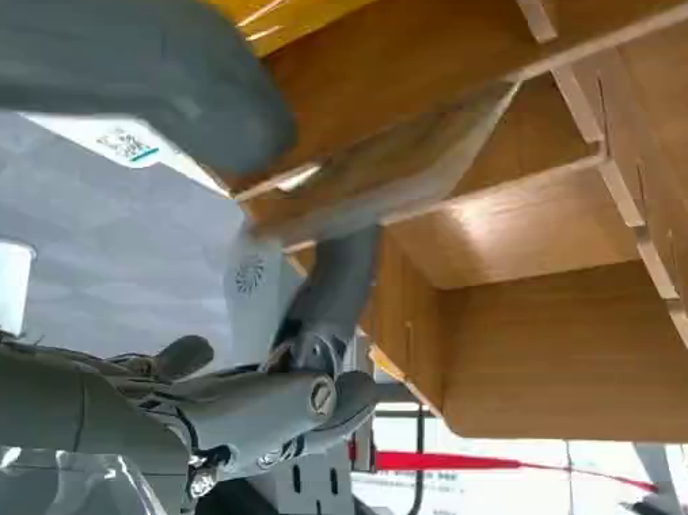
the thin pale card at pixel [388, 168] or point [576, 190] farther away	point [576, 190]
